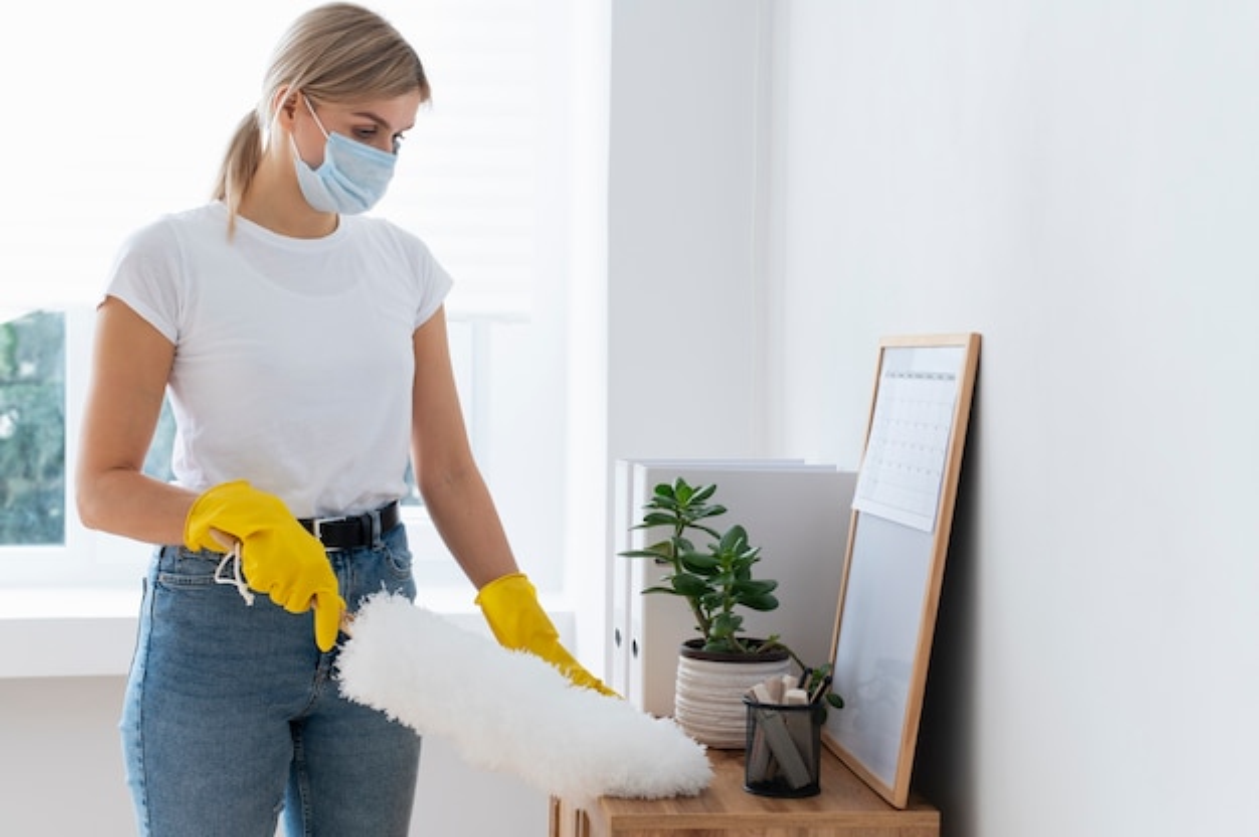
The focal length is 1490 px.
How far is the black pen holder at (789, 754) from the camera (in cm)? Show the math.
Opposite edges: (784, 704), (784, 798)
Physical span ≈ 8.8 cm
Span in pixels = 798 - 704 = 94 px
Distance = focal length × physical span / span in pixels = 1490 × 8.8 / 94 = 139.5 cm
